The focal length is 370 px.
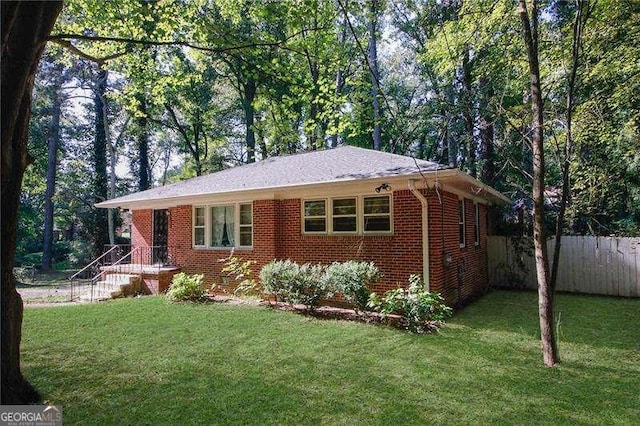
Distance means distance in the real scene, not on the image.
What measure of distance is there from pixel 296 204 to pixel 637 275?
32.2 ft

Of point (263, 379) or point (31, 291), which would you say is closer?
point (263, 379)

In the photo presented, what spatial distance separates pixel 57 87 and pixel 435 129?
25.2 m

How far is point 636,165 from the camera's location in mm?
12250

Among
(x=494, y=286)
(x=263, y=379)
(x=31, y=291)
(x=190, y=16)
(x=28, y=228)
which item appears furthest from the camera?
(x=28, y=228)

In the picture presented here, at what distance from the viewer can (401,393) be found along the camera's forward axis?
14.1 ft

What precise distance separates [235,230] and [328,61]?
18.4 feet

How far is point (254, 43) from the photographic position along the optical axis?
5.94m

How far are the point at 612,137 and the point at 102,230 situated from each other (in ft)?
84.2

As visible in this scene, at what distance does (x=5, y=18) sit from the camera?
130 inches

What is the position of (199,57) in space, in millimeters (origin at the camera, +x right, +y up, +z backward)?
(-3171, 4092, -9664)

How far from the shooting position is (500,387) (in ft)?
14.6

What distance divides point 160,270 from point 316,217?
577cm

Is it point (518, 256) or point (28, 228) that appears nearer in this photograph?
point (518, 256)

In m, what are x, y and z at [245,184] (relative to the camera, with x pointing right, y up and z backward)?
(-2.15, 0.82, -10.59)

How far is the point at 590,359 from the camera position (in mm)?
5418

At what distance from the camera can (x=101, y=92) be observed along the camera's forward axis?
24.3 m

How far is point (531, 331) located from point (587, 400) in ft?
9.81

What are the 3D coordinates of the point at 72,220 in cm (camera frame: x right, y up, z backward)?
(-1982, -60, -2941)

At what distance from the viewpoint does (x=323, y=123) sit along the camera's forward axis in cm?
2092

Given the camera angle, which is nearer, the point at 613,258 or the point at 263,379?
the point at 263,379

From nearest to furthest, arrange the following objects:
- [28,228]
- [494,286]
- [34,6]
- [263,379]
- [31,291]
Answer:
[34,6] → [263,379] → [494,286] → [31,291] → [28,228]

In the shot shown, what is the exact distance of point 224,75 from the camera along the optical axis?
79.1 feet
